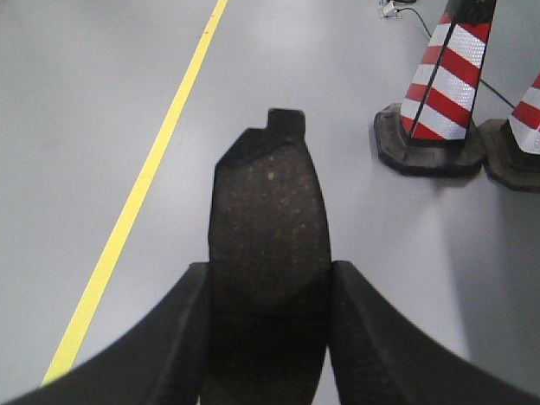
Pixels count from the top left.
**Question:** Between the point at x=28, y=224 and the point at x=97, y=56, which is further from where the shot was taken?
**Answer:** Probably the point at x=97, y=56.

**Question:** Between the point at x=289, y=99 and the point at x=79, y=48, which is further from where the shot was taken?
**Answer:** Probably the point at x=79, y=48.

**Question:** Between the point at x=224, y=131 and the point at x=518, y=335, which is further from where the shot was taken?
**Answer:** Probably the point at x=224, y=131.

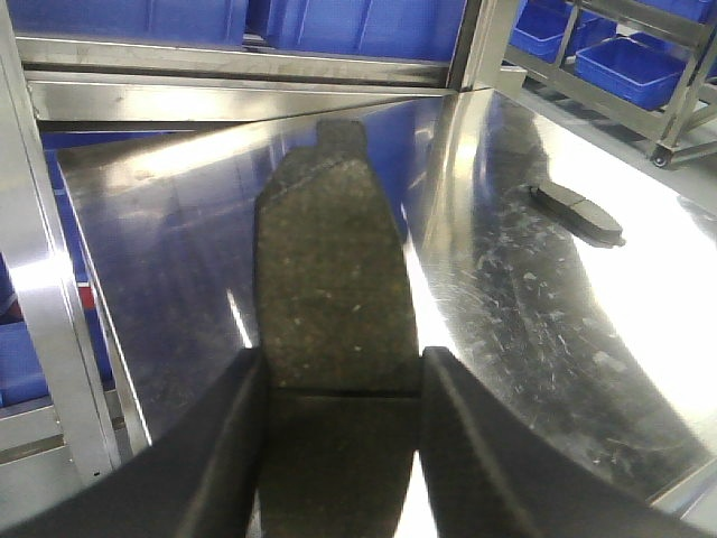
**Question:** Between the point at x=127, y=370 and the point at x=588, y=346, which is further from where the shot was taken?
**Answer:** Probably the point at x=588, y=346.

**Question:** Between the point at x=92, y=432 and the point at x=296, y=288, which is further from where the shot was taken?
**Answer:** Probably the point at x=92, y=432.

**Question:** Between the point at x=475, y=478 and the point at x=392, y=509, which is further from where the shot was taken?
**Answer:** Probably the point at x=392, y=509.

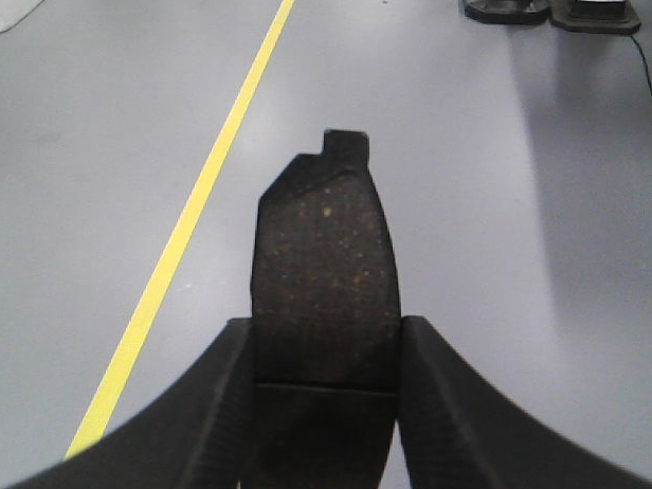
**Question:** Between the point at x=599, y=320 and the point at x=378, y=46, which is further from where the shot was taken?
**Answer:** Probably the point at x=378, y=46.

**Question:** Between the point at x=465, y=432 and the point at x=595, y=242, which is further from where the shot was taken?
**Answer:** Probably the point at x=595, y=242.

**Question:** Between the point at x=207, y=438 and the point at x=550, y=36, which is further from where the shot was taken?
**Answer:** Probably the point at x=550, y=36.

